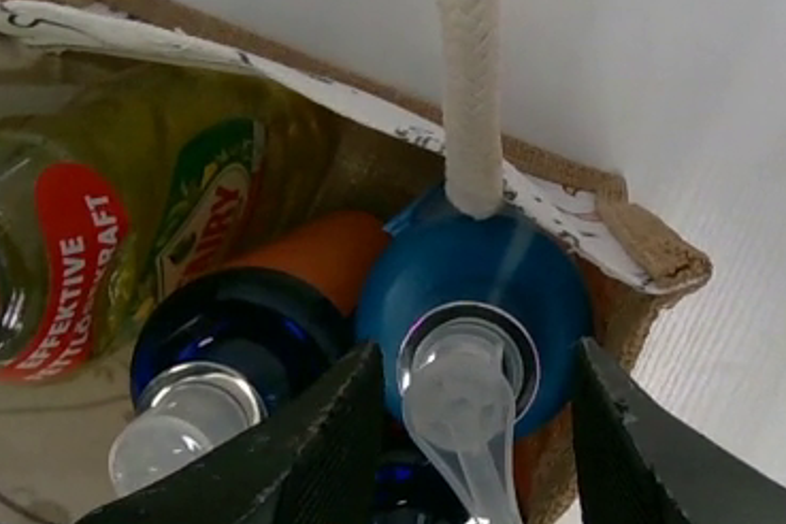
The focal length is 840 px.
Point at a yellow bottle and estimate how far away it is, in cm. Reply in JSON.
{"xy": [28, 248], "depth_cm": 15.0}
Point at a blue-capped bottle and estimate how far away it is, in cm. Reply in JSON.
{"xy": [478, 316], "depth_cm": 16.1}
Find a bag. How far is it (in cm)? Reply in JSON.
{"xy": [5, 28], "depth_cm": 17.6}
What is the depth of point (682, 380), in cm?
33.4
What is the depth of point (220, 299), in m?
0.189
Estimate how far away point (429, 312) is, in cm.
16.4
